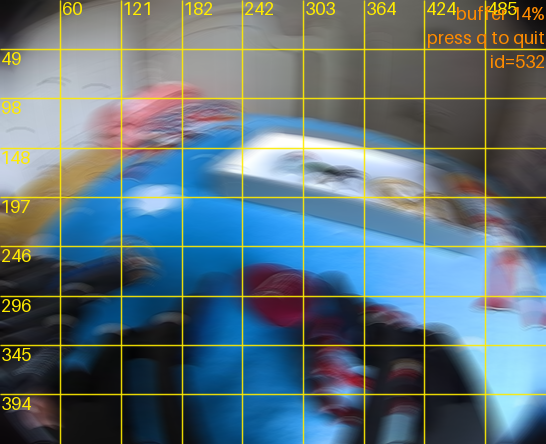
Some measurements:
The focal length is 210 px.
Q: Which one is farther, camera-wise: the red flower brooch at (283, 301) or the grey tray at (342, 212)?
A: grey tray
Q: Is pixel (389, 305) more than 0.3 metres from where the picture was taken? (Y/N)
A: N.
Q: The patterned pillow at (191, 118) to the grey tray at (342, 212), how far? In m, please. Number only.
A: 0.674
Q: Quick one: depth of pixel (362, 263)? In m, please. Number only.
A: 0.157
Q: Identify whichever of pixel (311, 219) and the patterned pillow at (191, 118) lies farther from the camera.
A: patterned pillow at (191, 118)
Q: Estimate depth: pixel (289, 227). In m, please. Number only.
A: 0.189
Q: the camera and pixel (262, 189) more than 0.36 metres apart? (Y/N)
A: N.
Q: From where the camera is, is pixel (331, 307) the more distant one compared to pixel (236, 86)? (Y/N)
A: N.
